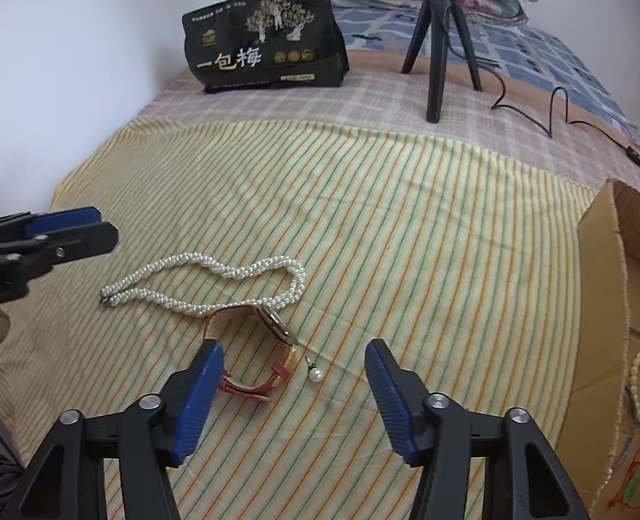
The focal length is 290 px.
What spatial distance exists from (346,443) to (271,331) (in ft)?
0.26

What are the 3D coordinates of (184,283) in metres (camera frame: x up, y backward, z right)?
(-0.018, -0.206, -0.103)

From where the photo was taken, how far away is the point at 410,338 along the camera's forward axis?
0.17m

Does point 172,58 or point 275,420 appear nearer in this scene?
point 275,420

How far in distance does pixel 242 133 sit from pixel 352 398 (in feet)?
0.94

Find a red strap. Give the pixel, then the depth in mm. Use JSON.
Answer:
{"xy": [253, 356], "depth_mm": 172}

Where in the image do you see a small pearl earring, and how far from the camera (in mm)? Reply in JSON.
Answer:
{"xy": [315, 373], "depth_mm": 160}

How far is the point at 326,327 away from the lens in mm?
176

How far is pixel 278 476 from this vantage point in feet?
0.43

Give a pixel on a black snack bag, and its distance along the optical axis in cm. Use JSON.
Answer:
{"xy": [267, 43], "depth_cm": 31.2}

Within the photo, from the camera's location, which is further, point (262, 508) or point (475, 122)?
point (475, 122)

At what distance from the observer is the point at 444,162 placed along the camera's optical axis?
23.7 cm

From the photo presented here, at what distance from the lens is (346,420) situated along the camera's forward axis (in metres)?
0.15

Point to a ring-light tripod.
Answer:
[438,48]

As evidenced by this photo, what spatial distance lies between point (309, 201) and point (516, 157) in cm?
21.9

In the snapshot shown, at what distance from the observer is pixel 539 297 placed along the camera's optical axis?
162 millimetres

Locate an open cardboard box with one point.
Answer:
(604,285)

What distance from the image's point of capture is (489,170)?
225 millimetres

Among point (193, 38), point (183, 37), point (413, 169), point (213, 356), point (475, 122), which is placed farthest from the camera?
point (183, 37)

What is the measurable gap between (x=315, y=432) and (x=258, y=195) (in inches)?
7.43

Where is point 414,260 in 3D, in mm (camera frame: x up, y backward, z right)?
(0, -192, 64)

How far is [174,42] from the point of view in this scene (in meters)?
0.41
